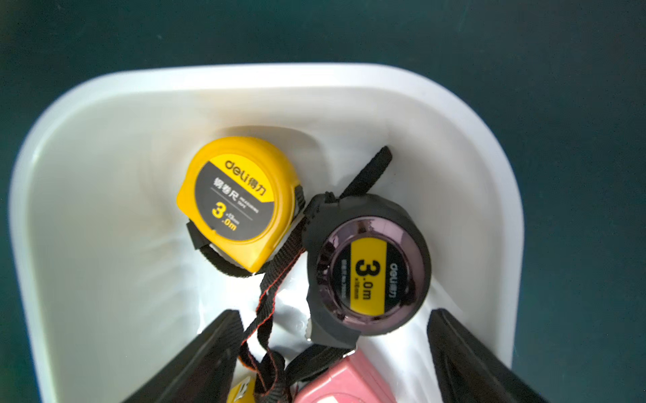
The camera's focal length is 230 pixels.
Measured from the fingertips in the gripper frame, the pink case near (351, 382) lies 0.5 inches right, 2.2 inches down and 0.3 inches forward.
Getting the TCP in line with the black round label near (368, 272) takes 0.7 inches right and 0.7 inches up.
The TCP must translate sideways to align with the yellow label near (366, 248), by 0.6 inches right.
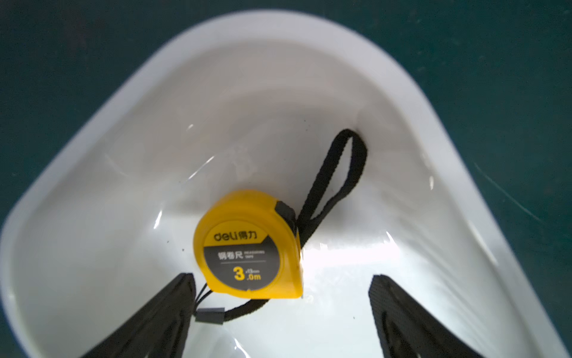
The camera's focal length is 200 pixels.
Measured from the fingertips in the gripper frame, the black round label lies 0.8 inches left, 0.1 inches up and 0.4 inches forward.
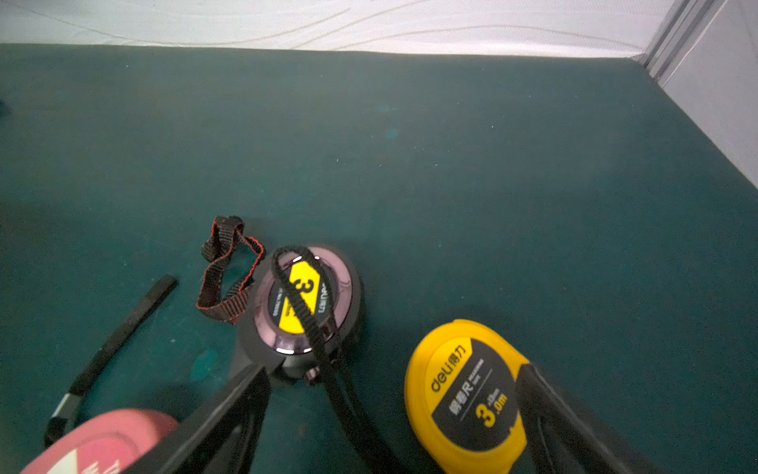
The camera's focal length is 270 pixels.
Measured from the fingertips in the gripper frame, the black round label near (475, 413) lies 1.4 inches right, 0.8 inches down and 0.1 inches forward.
